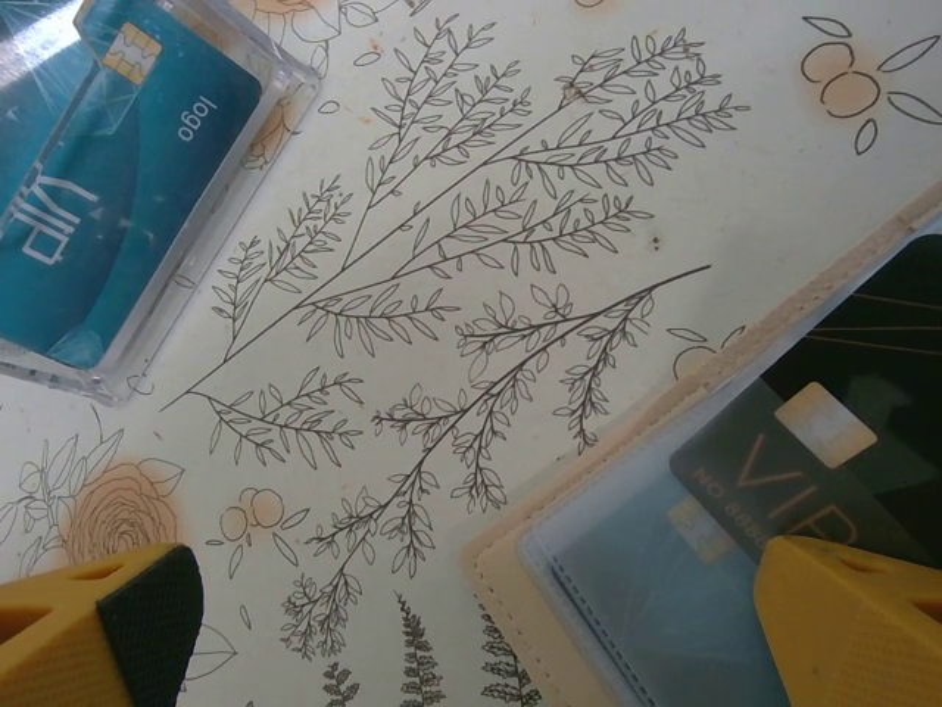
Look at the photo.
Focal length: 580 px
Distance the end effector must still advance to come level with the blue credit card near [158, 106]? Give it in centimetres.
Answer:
Roughly 7.9 cm ahead of the tips.
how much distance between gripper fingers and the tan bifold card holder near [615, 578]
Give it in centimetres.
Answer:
Around 3.2 cm, I'd say.
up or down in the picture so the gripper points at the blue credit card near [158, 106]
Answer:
Up, in the camera frame.
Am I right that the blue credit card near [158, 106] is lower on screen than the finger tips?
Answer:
No.
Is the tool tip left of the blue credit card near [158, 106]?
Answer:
No.
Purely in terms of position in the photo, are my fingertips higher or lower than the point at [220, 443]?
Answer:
The fingertips are lower in the photo.
